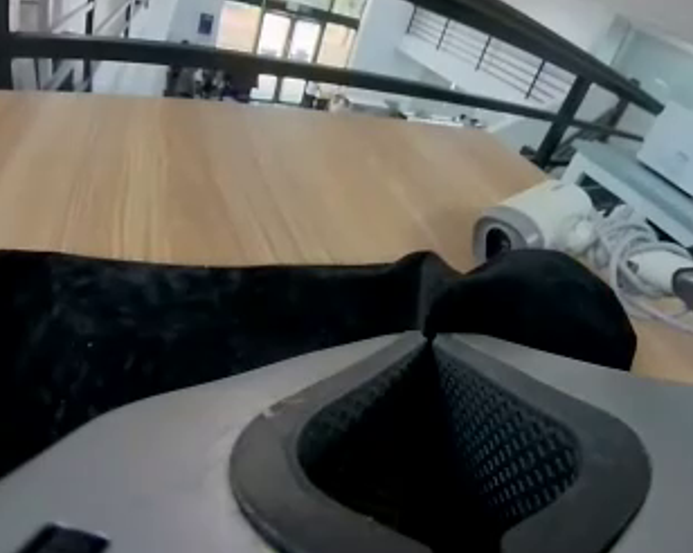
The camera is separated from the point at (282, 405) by 8 cm.
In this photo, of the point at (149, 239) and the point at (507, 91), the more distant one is the point at (507, 91).
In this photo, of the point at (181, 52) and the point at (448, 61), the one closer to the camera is the point at (181, 52).
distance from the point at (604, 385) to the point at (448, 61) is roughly 697 cm
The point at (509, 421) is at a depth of 8 cm.
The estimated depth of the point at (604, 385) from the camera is 7 cm.
